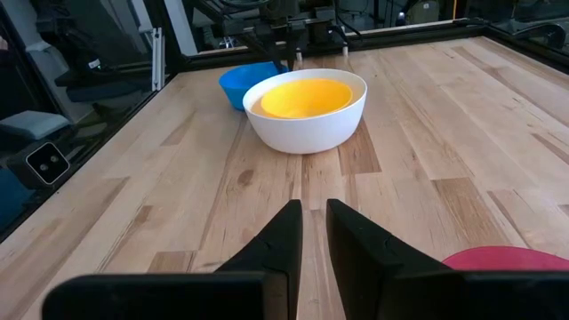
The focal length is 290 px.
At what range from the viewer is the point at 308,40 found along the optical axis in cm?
68.2

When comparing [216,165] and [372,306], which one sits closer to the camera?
[372,306]

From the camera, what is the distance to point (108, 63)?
776mm

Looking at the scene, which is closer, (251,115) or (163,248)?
(163,248)

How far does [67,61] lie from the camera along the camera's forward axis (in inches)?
29.13

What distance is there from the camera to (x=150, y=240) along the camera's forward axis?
0.276 m

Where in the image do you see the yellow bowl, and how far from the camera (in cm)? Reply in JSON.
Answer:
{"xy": [307, 96], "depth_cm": 41.6}

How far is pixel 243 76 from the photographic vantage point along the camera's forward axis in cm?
52.4

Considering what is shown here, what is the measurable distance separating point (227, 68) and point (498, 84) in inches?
21.96

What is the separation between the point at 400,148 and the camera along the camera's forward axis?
33.9 cm

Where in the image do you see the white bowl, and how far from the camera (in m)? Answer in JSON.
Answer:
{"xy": [307, 124], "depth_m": 0.310}

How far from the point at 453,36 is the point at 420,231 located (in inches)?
23.45

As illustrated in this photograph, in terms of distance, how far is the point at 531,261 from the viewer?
165 mm

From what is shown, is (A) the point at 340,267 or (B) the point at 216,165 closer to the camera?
(A) the point at 340,267

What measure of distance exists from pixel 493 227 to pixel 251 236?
0.206 metres

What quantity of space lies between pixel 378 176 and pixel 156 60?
1.953 feet

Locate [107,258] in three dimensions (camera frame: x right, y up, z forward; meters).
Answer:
(-0.168, -0.090, 0.265)

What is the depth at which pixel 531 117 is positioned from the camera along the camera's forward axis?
13.96 inches

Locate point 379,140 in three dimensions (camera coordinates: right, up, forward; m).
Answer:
(0.114, 0.025, 0.358)
